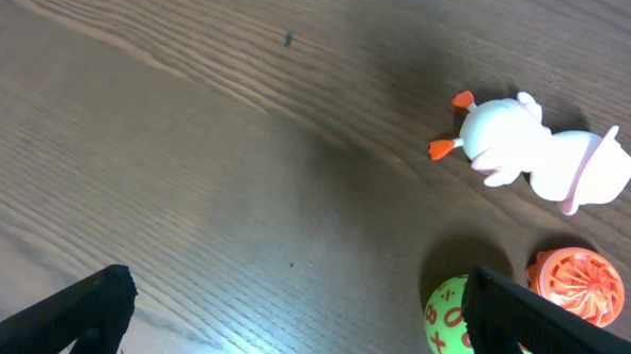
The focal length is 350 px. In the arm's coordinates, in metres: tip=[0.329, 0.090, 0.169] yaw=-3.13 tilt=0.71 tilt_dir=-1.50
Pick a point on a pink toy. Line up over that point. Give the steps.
Pink toy: pixel (578, 162)
Spot straight below the gripper: (303, 263)
Error right in the picture ~ 0.184 m
Error up in the picture ~ 0.067 m
Picture right, in the arm's axes = (cos(yaw), sin(yaw)) = (cos(-3.13), sin(-3.13)) = (-1.000, -0.012)
Picture up, in the arm's axes = (-sin(yaw), cos(yaw)) = (0.012, -1.000)
Move = error right * picture right + error up * picture up = 0.184 * (-1.000, -0.012) + 0.067 * (0.012, -1.000) = (-0.183, -0.069) m
Goal = tip + move = (0.329, 0.090) + (-0.183, -0.069) = (0.146, 0.021) m
Distance to move = sqrt((-0.183)**2 + (-0.069)**2) = 0.196 m
Lined up before the move (within 0.02 m)? 0.196 >= 0.02, so no
